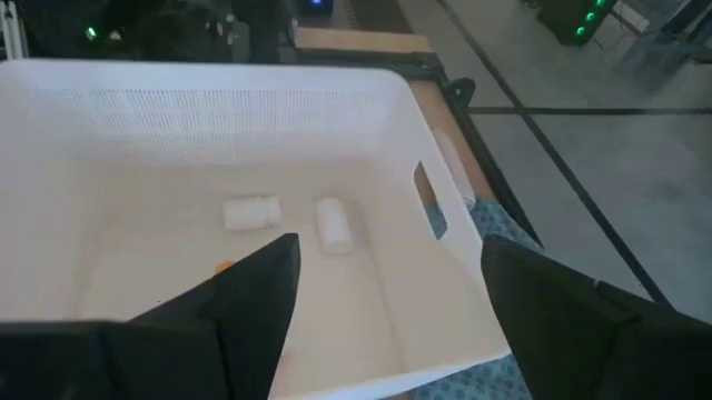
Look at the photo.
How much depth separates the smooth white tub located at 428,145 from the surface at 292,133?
82 millimetres
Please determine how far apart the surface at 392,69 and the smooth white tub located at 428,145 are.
488 millimetres
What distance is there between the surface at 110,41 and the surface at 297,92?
262 millimetres
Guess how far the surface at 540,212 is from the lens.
1893 millimetres
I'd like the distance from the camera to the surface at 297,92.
372 millimetres
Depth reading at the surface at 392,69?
766 millimetres
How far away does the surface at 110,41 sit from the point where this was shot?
437 millimetres
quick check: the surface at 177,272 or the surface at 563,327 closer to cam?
the surface at 563,327
